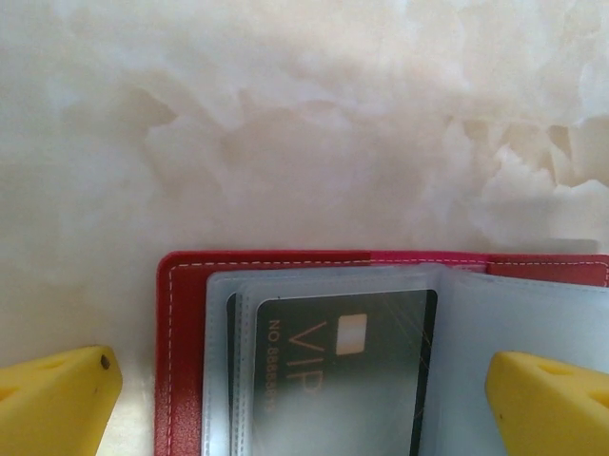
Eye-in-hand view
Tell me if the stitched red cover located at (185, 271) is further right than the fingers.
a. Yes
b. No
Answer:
b
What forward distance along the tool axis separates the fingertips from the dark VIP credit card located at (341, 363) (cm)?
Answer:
1.2 cm
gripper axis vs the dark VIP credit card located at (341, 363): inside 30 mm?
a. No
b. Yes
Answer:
b
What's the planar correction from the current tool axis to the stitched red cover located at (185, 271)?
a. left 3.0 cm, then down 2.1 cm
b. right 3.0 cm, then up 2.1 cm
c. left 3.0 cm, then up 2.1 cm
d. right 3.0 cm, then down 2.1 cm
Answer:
c
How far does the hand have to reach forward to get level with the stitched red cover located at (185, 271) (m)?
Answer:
0.012 m
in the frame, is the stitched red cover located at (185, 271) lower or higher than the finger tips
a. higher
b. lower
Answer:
a
